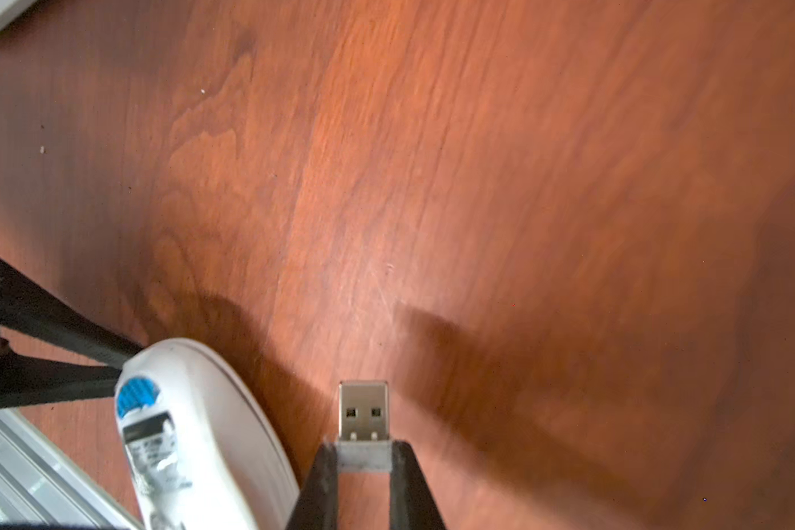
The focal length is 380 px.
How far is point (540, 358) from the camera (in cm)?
10.1
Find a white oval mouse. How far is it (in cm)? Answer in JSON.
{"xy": [217, 491], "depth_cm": 11.0}
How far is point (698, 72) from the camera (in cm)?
8.2
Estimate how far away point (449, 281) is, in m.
0.11
